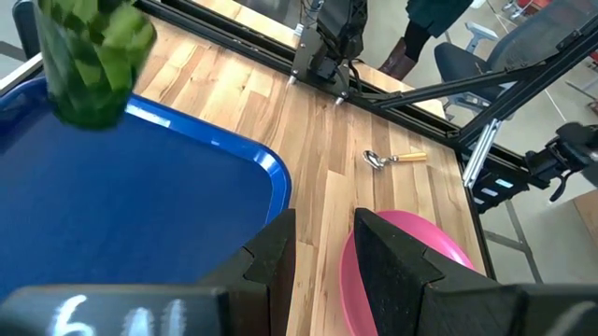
| the surface at (245, 52) depth | 59.7 cm |
| the surface at (544, 69) depth from viewpoint | 54.3 cm |
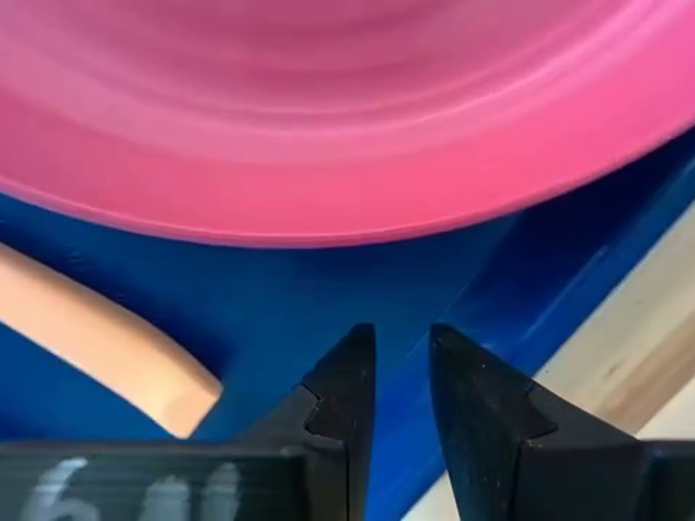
| the surface at (162, 62) depth | 10.6 cm |
| the surface at (45, 413) depth from viewpoint | 14.0 cm |
